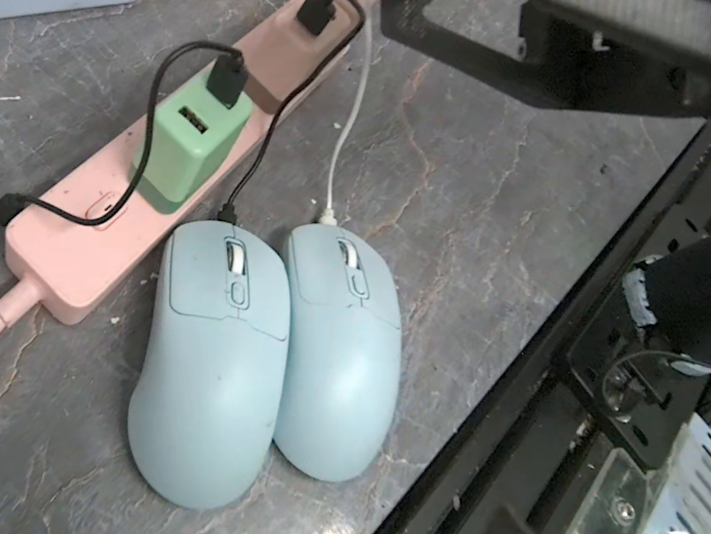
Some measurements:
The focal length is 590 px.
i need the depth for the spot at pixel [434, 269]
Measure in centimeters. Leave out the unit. 35.9
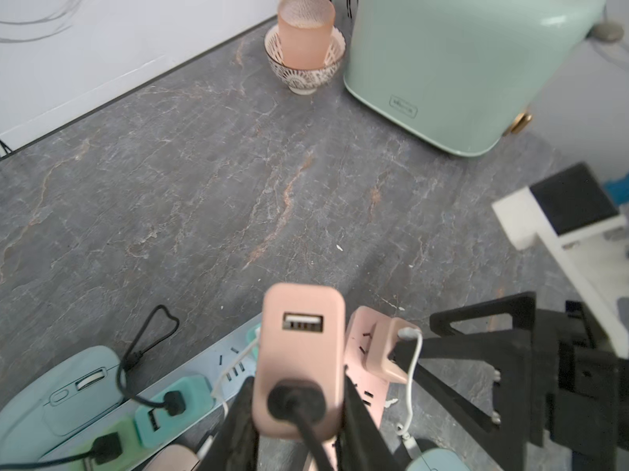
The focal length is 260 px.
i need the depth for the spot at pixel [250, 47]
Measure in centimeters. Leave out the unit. 45.3
